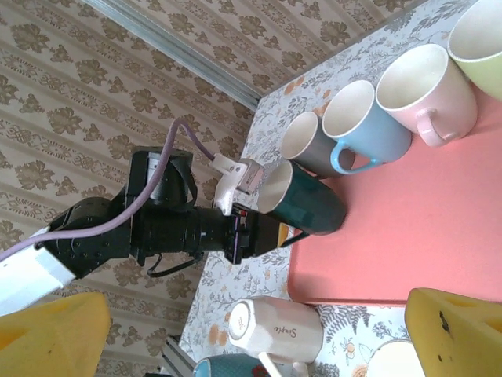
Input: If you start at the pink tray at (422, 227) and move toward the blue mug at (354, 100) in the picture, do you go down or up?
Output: up
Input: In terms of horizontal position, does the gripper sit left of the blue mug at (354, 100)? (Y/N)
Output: Y.
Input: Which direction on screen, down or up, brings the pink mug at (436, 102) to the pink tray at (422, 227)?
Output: down
